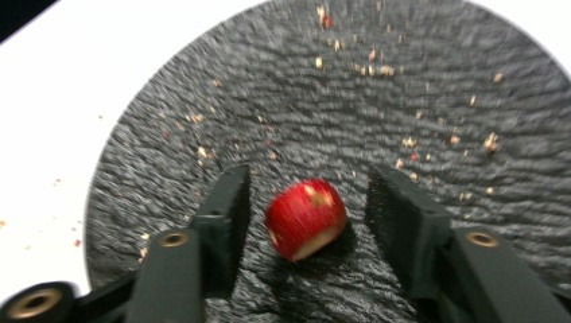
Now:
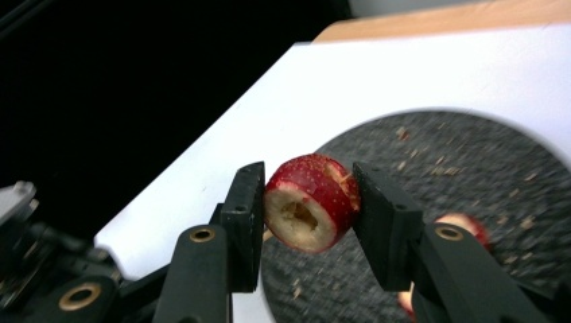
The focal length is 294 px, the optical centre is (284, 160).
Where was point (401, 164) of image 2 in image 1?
[322, 60]
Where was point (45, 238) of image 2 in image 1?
out of view
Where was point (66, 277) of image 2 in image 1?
out of view
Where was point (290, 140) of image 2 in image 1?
[167, 28]
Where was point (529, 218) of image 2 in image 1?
[493, 135]
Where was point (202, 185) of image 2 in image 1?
[31, 88]
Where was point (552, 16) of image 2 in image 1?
out of view
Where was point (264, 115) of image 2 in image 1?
out of view
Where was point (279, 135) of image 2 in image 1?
[153, 20]
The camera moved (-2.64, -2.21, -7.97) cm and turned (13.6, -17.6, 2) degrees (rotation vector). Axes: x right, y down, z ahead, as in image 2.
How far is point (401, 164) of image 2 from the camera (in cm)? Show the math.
Same point in image 1: (322, 60)
Lens distortion: small
Corrected for the turn = (322, 60) rotated by (-13.6, 17.6, -2) degrees = (414, 126)
Shift in y = 126 - 164 = -38 px
Pixels from centre = 126 - 160 = -34 px
Depth = (focal length * move down - pixels from centre * move ahead) / shift = (294 * (-2.21) - (-34) * (-7.97)) / (-38) = (-649.74 - 270.98) / (-38) = -920.72 / (-38) = 24.2 cm
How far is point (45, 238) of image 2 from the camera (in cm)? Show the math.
Same point in image 1: out of view, so can't triangulate
Depth by eye ~ 21.1 cm
